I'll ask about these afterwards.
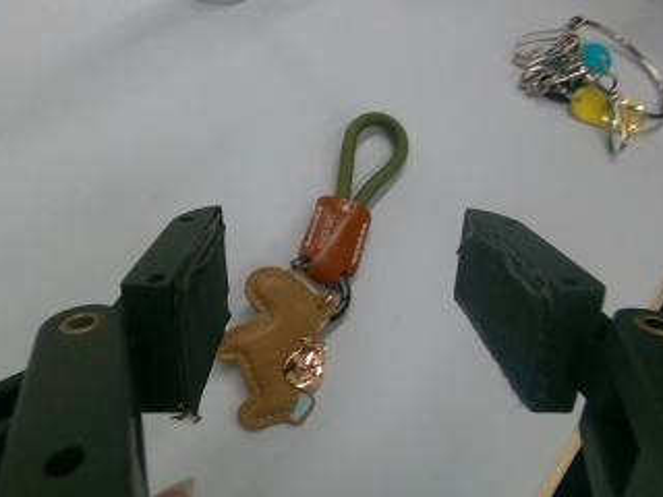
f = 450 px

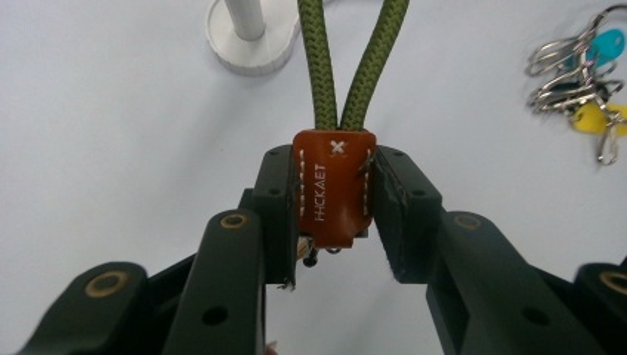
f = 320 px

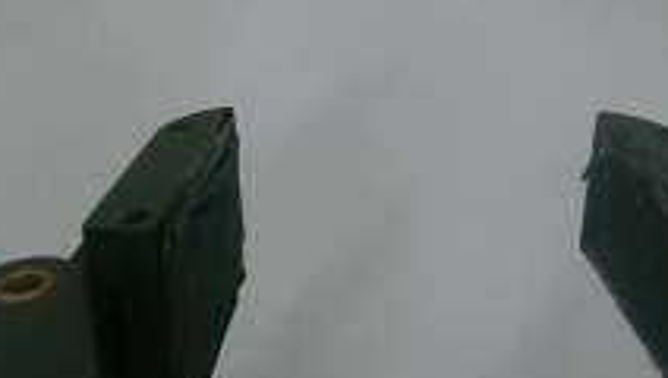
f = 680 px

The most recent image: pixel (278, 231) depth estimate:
6.8 inches
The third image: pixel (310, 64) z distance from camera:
7.5 inches
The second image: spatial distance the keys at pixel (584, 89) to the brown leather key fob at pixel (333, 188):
8.8 inches
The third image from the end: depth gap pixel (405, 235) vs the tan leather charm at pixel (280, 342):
1.9 inches
